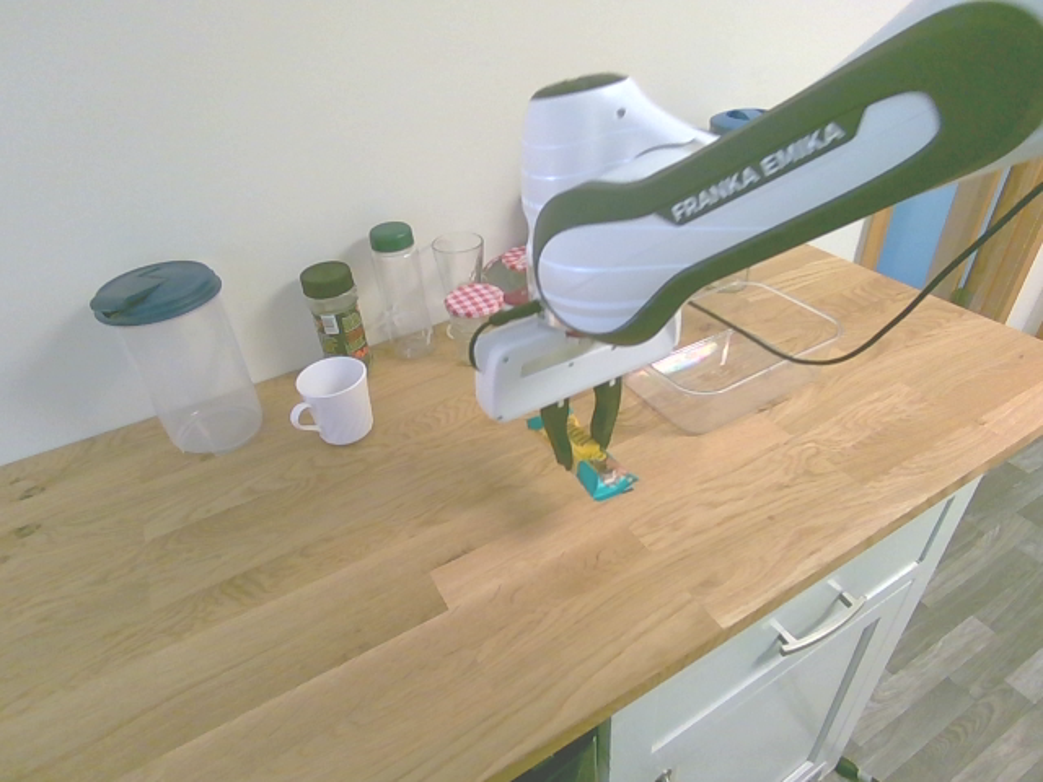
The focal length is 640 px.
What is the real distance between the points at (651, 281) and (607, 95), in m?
0.160
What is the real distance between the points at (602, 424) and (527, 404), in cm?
10.4
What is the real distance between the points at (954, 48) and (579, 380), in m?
0.364
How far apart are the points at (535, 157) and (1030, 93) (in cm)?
28.0
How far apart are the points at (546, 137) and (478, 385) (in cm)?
20.8
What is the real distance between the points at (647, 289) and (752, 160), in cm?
8.3
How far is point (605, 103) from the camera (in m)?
0.422
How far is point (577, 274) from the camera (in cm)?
36.1
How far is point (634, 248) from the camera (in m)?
0.340
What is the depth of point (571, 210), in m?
0.362
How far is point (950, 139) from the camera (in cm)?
25.2
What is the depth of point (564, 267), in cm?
36.5
